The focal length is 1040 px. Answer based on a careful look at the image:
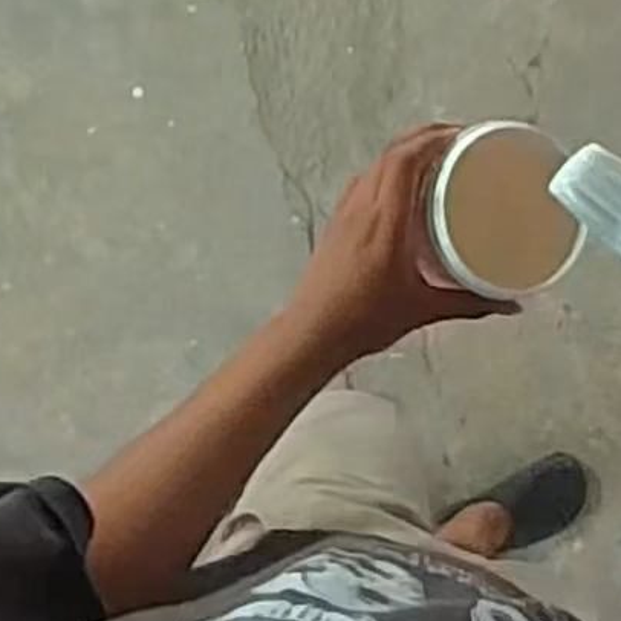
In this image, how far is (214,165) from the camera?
1.631m

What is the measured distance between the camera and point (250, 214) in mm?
1620

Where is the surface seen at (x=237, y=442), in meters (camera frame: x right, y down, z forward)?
(-0.040, 0.074, 0.593)

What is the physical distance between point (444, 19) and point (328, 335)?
1.105 meters

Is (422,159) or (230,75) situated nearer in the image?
(422,159)

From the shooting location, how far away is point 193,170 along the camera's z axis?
1638mm

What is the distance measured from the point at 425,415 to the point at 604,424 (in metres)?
0.272

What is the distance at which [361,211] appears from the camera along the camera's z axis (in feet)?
2.032

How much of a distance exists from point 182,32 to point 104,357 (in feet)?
1.706

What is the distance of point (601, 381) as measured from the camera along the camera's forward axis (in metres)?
1.546

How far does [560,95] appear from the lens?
157.3 cm

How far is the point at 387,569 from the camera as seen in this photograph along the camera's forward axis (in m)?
0.503

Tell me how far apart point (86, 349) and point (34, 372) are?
0.085 meters

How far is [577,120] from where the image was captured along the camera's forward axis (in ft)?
5.149

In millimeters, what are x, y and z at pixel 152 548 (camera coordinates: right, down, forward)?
(-83, 125, 565)

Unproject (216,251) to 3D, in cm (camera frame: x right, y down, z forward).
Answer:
(-14.4, -9.2, 163.1)

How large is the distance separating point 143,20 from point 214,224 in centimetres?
34.2

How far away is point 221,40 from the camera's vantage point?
163.7cm

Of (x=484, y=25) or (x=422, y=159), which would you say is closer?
(x=422, y=159)

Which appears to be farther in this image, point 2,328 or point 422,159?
point 2,328

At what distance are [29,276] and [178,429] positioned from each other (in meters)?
1.135
